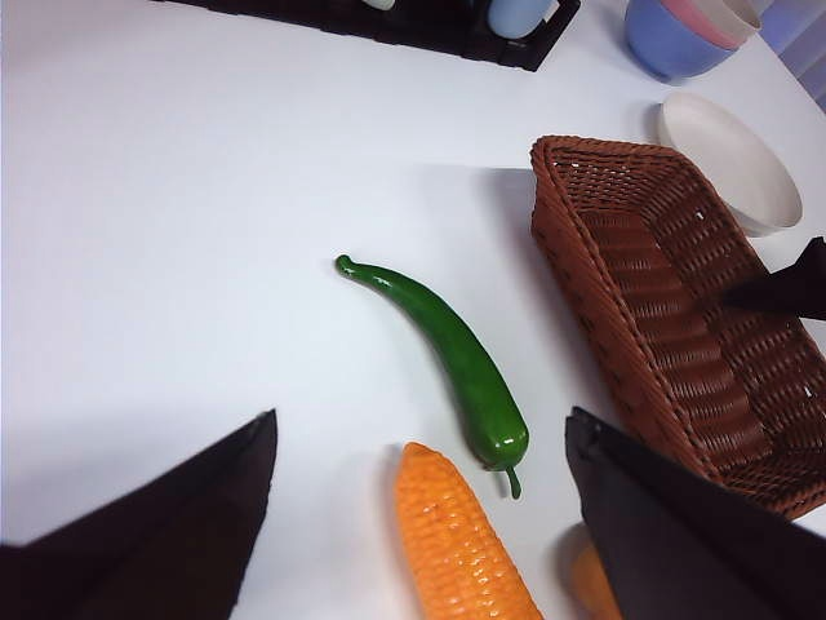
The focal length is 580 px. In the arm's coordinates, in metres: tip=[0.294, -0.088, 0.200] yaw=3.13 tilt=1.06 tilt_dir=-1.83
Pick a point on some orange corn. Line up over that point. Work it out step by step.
Orange corn: at (469, 580)
Where the gripper would land: (261, 596)
Offset right in the image ≈ 0.080 m
Offset up in the image ≈ 0.003 m
Image right, in the arm's axes = (cos(yaw), sin(yaw)) = (cos(3.13), sin(3.13)) = (-1.000, 0.012)
Image up, in the arm's axes = (-sin(yaw), cos(yaw)) = (-0.012, -1.000)
Move = offset right × image right + offset up × image up = 0.080 × (-1.000, 0.012) + 0.003 × (-0.012, -1.000) = (-0.080, -0.002) m
New position = tip + move = (0.294, -0.088) + (-0.080, -0.002) = (0.214, -0.090) m
Distance to move = √((-0.080)² + (-0.002)²) = 0.080 m
Already lined up (within 0.02 m)? 0.080 ≥ 0.02, so no
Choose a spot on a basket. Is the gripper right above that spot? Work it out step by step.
Basket: at (715, 384)
Where the gripper would land: (261, 596)
Offset right in the image ≈ 0.313 m
Offset up in the image ≈ 0.167 m
Image right, in the arm's axes = (cos(yaw), sin(yaw)) = (cos(3.13), sin(3.13)) = (-1.000, 0.012)
Image up, in the arm's axes = (-sin(yaw), cos(yaw)) = (-0.012, -1.000)
Move = offset right × image right + offset up × image up = 0.313 × (-1.000, 0.012) + 0.167 × (-0.012, -1.000) = (-0.315, -0.163) m
New position = tip + move = (0.294, -0.088) + (-0.315, -0.163) = (-0.021, -0.251) m
Distance to move = √((-0.315)² + (-0.163)²) = 0.355 m
Lined up (within 0.02 m)? 0.355 ≥ 0.02, so no
